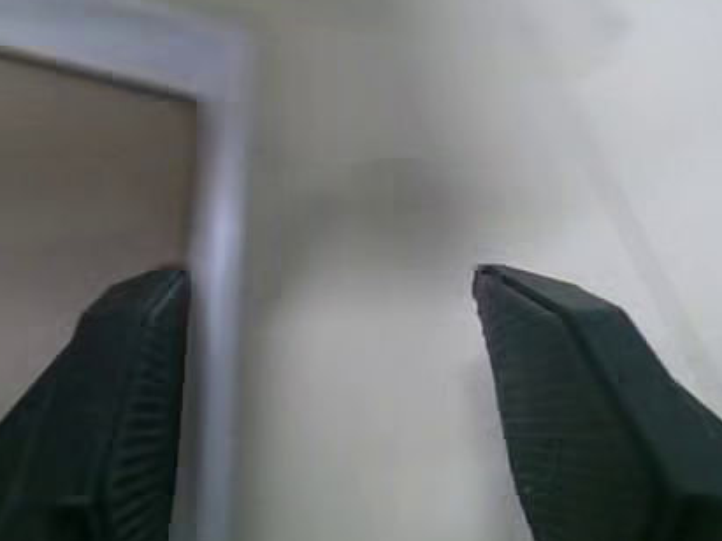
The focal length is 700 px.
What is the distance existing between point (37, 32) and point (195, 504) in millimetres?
86

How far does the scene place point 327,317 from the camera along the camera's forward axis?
0.123m

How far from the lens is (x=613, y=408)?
6.7 cm

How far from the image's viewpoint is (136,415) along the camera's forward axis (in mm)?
65

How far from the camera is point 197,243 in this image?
0.375 feet

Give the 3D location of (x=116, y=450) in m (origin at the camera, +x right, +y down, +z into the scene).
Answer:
(-0.022, 0.016, 0.060)

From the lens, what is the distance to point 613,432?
6.7cm

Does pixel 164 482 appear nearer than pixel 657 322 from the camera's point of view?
Yes

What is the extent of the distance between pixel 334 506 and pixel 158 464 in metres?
0.046

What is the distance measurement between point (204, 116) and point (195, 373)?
1.87 inches

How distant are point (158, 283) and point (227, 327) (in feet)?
0.096

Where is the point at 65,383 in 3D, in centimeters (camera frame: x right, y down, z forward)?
(-2.9, 1.1, 6.5)

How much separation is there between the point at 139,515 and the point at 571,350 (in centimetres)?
4.6

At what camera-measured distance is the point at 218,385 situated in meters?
0.107

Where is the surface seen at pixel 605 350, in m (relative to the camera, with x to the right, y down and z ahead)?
(0.024, 0.008, 0.073)

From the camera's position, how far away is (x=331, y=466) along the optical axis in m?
0.113

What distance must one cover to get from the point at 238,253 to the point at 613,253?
3.87 inches

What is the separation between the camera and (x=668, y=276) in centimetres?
17.9

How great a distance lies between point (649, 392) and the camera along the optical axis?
7.0cm
